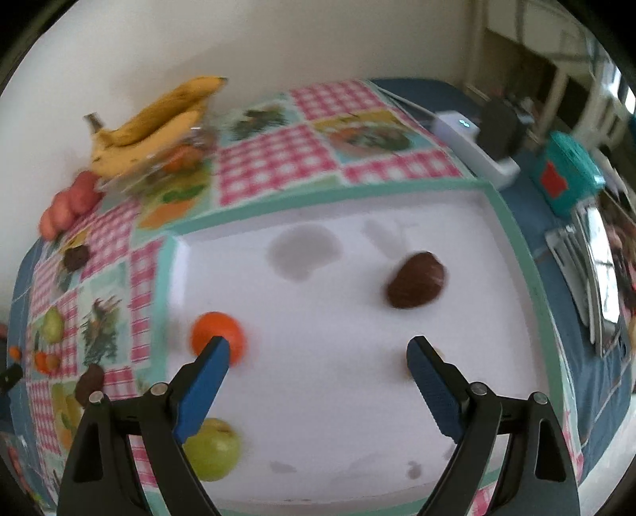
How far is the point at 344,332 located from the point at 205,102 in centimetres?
32.4

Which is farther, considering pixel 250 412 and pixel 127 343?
pixel 127 343

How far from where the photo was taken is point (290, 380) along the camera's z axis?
0.506 ft

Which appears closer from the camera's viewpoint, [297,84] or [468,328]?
[468,328]

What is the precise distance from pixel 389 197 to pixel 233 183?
6.19 inches

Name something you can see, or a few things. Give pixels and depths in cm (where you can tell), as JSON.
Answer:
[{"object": "dark brown fruit", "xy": [415, 285], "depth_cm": 14.4}, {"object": "green apple", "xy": [214, 448], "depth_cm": 11.3}, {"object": "white power strip", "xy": [473, 146], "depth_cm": 20.2}, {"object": "phone stand", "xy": [596, 286]}, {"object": "white tray", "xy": [509, 224], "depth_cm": 15.7}, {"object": "teal box", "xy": [569, 174]}]

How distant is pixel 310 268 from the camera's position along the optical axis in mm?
186

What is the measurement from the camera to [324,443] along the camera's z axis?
0.440 ft

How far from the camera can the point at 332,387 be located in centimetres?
14.9

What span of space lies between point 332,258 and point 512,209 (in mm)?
207

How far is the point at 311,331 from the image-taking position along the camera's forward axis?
16.7 centimetres

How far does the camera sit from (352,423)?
0.453ft

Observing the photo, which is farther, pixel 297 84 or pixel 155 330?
pixel 297 84

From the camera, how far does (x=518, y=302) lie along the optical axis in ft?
0.501

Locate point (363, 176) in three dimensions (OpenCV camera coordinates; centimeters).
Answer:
(4.4, -9.0, 21.5)

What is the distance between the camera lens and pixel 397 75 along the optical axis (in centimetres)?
33.4

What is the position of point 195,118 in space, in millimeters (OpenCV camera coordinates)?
(-151, -192, 232)

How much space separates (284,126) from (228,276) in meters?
0.221
